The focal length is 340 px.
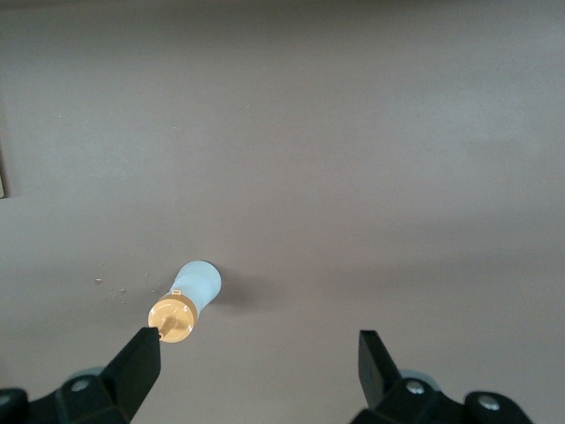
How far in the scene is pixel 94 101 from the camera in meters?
0.517

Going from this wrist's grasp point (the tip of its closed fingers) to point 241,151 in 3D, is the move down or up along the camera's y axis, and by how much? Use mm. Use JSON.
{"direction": "up", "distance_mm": 156}

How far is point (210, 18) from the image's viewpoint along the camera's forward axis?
0.506 metres

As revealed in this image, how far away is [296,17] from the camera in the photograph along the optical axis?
0.508 metres

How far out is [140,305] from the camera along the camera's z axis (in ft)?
1.814

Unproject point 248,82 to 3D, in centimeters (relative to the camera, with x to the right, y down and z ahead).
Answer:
(-5.5, -19.9, 51.7)

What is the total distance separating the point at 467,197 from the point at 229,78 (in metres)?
0.416

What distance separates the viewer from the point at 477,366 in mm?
575

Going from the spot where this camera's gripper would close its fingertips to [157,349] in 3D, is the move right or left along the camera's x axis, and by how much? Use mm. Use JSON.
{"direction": "left", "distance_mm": 46}

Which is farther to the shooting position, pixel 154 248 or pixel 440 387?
pixel 440 387

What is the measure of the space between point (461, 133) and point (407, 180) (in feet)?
0.362

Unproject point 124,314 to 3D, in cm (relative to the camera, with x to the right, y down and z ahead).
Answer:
(-26.2, 16.6, 55.5)

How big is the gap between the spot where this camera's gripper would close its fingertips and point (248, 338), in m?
0.428

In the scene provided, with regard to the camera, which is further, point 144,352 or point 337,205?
point 337,205

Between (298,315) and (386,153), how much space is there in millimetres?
296

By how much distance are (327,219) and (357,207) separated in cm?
5.1

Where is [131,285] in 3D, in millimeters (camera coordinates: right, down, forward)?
(-248, 117, 549)

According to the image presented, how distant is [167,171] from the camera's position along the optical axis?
530mm

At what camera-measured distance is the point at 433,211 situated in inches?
21.41

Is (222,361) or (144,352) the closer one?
(144,352)

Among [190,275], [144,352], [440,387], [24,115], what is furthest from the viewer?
[440,387]

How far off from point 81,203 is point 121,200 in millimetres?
63

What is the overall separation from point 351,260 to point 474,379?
0.301 metres

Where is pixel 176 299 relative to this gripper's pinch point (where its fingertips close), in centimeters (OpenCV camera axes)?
(-11.5, 3.9, 23.0)

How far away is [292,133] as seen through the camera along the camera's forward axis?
1.728 ft

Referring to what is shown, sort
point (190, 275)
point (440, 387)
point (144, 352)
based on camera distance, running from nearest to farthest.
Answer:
point (144, 352) < point (190, 275) < point (440, 387)

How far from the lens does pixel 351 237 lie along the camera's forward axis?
0.546 metres
